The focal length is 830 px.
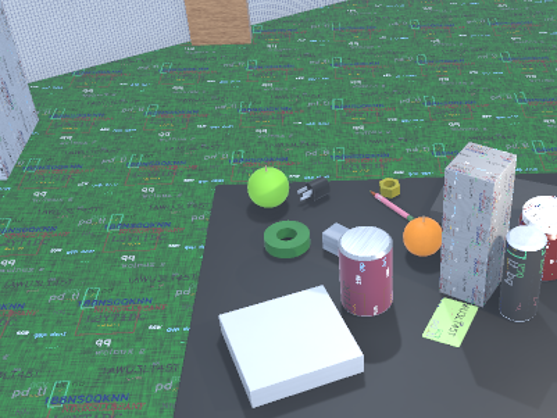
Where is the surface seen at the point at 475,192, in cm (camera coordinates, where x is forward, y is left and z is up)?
(103.9, -25.1, 2.2)

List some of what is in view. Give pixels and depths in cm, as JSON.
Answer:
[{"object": "can", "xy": [366, 271], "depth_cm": 109.3}, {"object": "jar", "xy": [556, 229], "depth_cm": 111.2}, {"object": "box", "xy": [475, 221], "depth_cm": 106.4}]

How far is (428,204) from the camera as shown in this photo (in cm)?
134.7

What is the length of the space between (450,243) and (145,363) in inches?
56.05

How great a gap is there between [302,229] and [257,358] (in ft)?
0.948

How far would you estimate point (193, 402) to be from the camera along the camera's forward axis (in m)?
1.053

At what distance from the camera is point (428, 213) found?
1329 millimetres

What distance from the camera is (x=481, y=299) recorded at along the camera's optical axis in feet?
3.713

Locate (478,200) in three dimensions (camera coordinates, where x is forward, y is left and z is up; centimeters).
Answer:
(104.3, -25.6, 1.2)

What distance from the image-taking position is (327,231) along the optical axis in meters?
1.259

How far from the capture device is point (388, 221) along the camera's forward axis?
1320 millimetres

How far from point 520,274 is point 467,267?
8.3 centimetres

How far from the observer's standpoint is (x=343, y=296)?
1.147 meters

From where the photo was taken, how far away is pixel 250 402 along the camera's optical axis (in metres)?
1.035

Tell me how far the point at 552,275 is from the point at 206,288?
19.89 inches
